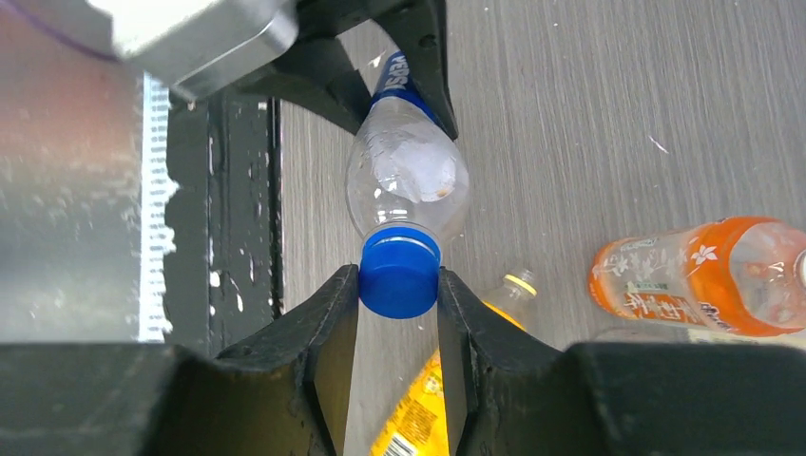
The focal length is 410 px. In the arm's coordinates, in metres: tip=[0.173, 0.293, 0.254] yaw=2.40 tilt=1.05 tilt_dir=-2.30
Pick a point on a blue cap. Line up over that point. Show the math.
Blue cap: pixel (398, 275)
Spot straight below the gripper: (396, 275)
Offset right in the image ~ 0.001 m
Offset up in the image ~ -0.001 m
Image right, in the arm's axes = (cos(yaw), sin(yaw)) = (cos(2.40), sin(2.40)) = (-0.737, 0.675)
Image up, in the arm's axes = (-sin(yaw), cos(yaw)) = (-0.675, -0.737)
Move = offset right * image right + offset up * image up = 0.001 * (-0.737, 0.675) + (-0.001) * (-0.675, -0.737) = (0.000, 0.001) m
Goal = tip + move = (0.173, 0.293) + (0.000, 0.001) = (0.173, 0.294) m
Length of the move = sqrt(0.000**2 + 0.001**2) = 0.001 m
Lined up to begin with (within 0.02 m)? 0.001 < 0.02, so yes
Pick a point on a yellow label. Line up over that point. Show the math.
Yellow label: pixel (412, 436)
Spot straight below the gripper: (396, 275)
Offset right in the image ~ 0.006 m
Offset up in the image ~ -0.113 m
Image right, in the arm's axes = (cos(yaw), sin(yaw)) = (cos(2.40), sin(2.40)) = (-0.737, 0.675)
Image up, in the arm's axes = (-sin(yaw), cos(yaw)) = (-0.675, -0.737)
Move = offset right * image right + offset up * image up = 0.006 * (-0.737, 0.675) + (-0.113) * (-0.675, -0.737) = (0.072, 0.087) m
Goal = tip + move = (0.173, 0.293) + (0.072, 0.087) = (0.245, 0.380) m
Length of the move = sqrt(0.072**2 + 0.087**2) = 0.113 m
Lined up to begin with (within 0.02 m)? 0.113 >= 0.02, so no
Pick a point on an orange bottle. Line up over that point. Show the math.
Orange bottle: pixel (712, 275)
Spot straight below the gripper: (396, 275)
Offset right in the image ~ 0.167 m
Offset up in the image ~ 0.004 m
Image right, in the arm's axes = (cos(yaw), sin(yaw)) = (cos(2.40), sin(2.40)) = (-0.737, 0.675)
Image up, in the arm's axes = (-sin(yaw), cos(yaw)) = (-0.675, -0.737)
Move = offset right * image right + offset up * image up = 0.167 * (-0.737, 0.675) + 0.004 * (-0.675, -0.737) = (-0.126, 0.110) m
Goal = tip + move = (0.173, 0.293) + (-0.126, 0.110) = (0.047, 0.403) m
Length of the move = sqrt((-0.126)**2 + 0.110**2) = 0.167 m
Lined up to begin with (within 0.02 m)? 0.167 >= 0.02, so no
